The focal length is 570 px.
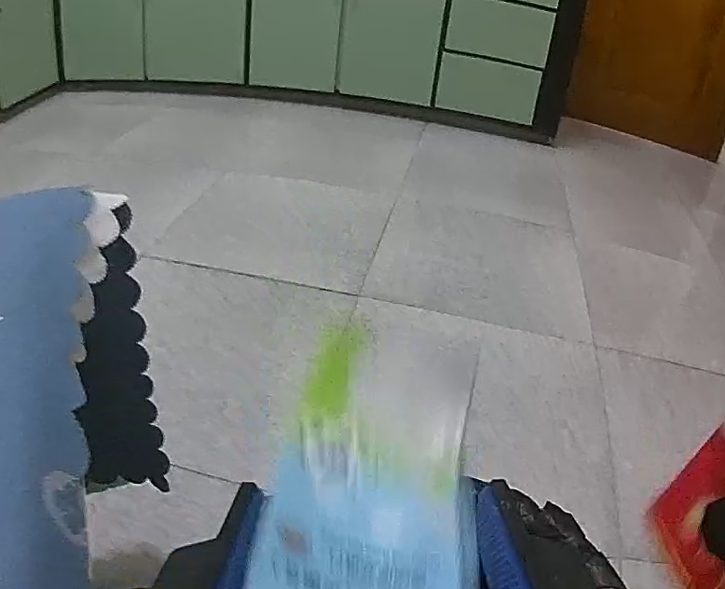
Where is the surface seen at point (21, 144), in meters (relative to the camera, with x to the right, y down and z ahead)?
(-1.184, -0.547, 1.693)

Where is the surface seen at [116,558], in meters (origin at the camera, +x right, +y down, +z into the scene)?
(-0.318, 0.331, 0.625)

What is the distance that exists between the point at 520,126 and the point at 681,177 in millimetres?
696

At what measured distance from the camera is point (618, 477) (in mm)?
796

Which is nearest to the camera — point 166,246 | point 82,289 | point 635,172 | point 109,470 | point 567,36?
point 82,289

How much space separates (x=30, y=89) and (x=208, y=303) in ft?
5.537

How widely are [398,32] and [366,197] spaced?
0.773m

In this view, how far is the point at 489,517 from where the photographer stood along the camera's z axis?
0.334ft

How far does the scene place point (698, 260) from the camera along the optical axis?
141.7 centimetres

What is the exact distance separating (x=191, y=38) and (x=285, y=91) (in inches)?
17.33

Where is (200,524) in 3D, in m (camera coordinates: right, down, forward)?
(-0.215, 0.298, 0.685)

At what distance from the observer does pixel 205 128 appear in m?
1.807

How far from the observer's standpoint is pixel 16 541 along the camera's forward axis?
0.152 m

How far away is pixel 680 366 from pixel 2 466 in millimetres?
1161

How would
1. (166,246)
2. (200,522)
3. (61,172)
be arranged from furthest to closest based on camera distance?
(61,172)
(166,246)
(200,522)

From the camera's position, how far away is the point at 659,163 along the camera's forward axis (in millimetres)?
2051

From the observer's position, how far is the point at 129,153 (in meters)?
1.624

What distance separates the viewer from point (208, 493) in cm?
72.7

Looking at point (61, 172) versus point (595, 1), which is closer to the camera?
point (61, 172)

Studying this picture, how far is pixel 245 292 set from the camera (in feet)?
3.605

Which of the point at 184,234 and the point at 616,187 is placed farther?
the point at 616,187
